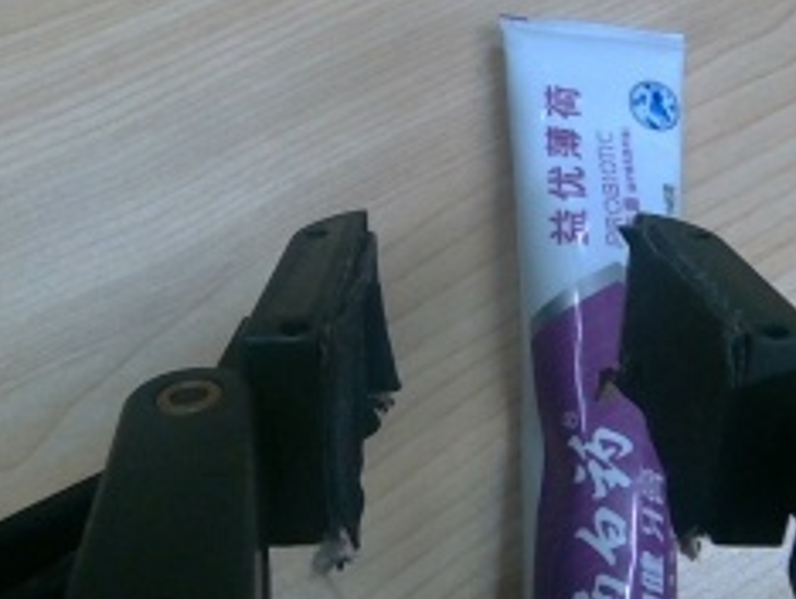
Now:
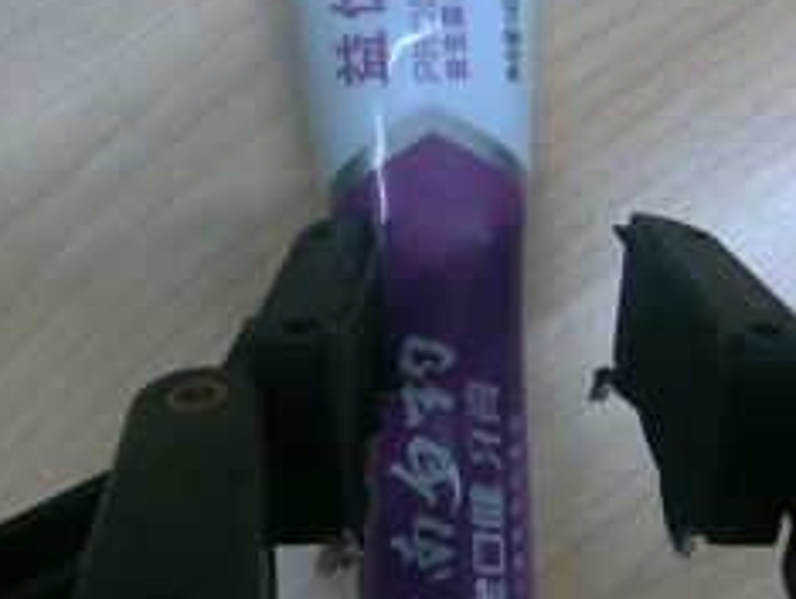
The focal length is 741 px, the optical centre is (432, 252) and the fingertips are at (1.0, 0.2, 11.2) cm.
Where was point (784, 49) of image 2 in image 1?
out of view
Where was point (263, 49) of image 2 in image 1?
[484, 252]
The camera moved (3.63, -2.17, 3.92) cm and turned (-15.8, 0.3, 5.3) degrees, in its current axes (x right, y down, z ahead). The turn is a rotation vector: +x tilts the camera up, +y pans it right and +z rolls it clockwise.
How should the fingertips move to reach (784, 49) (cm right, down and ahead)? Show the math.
In image 1: out of view, so can't triangulate
Estimated depth ~ 13.2 cm
Right of the camera = (x - centre x) * depth / focal length = (784 - 432) * 13.2 / 741 = 6.3 cm
Down from the camera = (y - centre y) * depth / focal length = (49 - 252) * 13.2 / 741 = -3.6 cm
Offset = (right, down, depth) - fingertips = (6.3, -3.6, 13.2) - (1.0, 0.2, 11.2) = (5.3, -3.8, 2.0) cm
Between the fingers? no
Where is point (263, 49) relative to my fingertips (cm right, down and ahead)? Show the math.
In image 1: (484, 252)
Lens distortion: small
Without the rotation = (484, 252) rotated by (15.8, -0.3, -5.3) degrees = (472, 38)
Disparity in x = 472 - 263 = 209 px
Pixels from centre = 472 - 432 = 40 px
Depth = (focal length * move right - pixels from centre * move ahead) / disparity = (741 * 3.63 - 40 * 3.92) / 209 = (2689.83 - 156.8) / 209 = 2533.03 / 209 = 12.1 cm
Right of the camera = (x - centre x) * depth / focal length = (263 - 432) * 12.1 / 741 = -2.8 cm
Down from the camera = (y - centre y) * depth / focal length = (49 - 252) * 12.1 / 741 = -3.3 cm
Offset = (right, down, depth) - fingertips = (-2.8, -3.3, 12.1) - (1.0, 0.2, 11.2) = (-3.8, -3.5, 0.9) cm
Between the fingers? no
